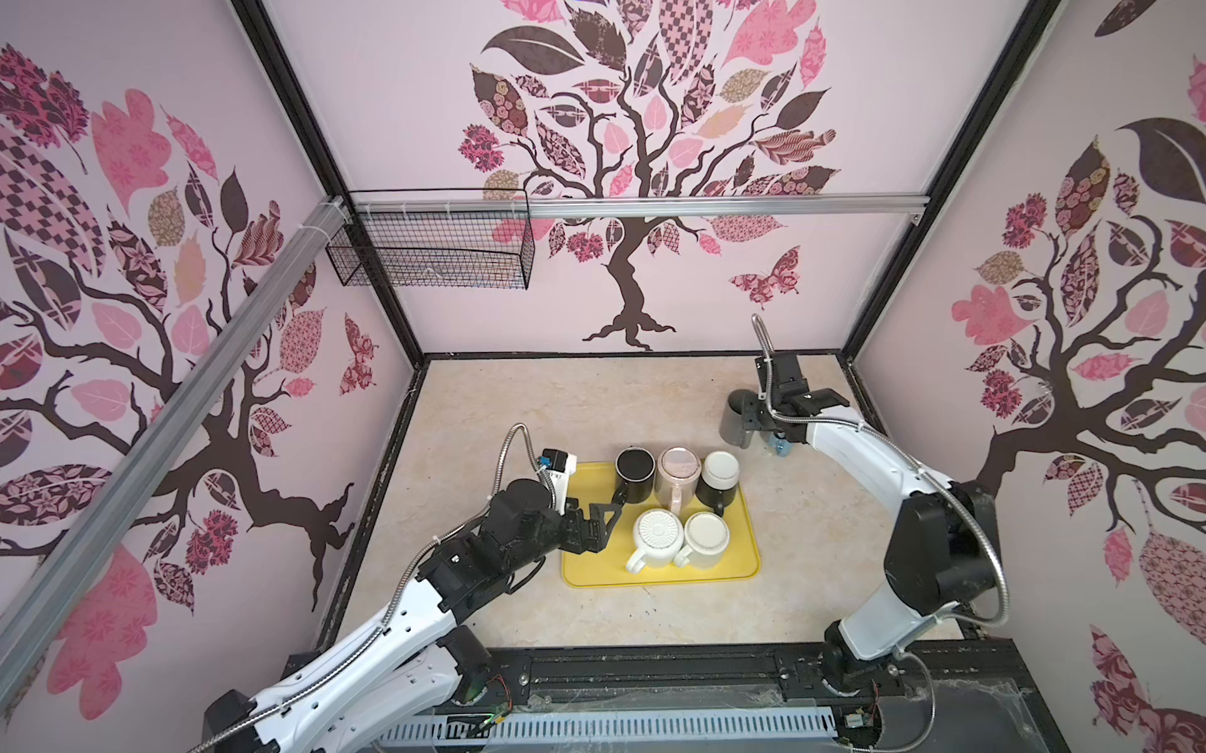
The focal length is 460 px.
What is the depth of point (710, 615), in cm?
82.5
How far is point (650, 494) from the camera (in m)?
0.964
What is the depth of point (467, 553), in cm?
54.5
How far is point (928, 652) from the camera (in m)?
0.789
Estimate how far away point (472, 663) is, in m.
0.647
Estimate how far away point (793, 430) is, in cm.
65.3
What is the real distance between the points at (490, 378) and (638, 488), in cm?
51.1
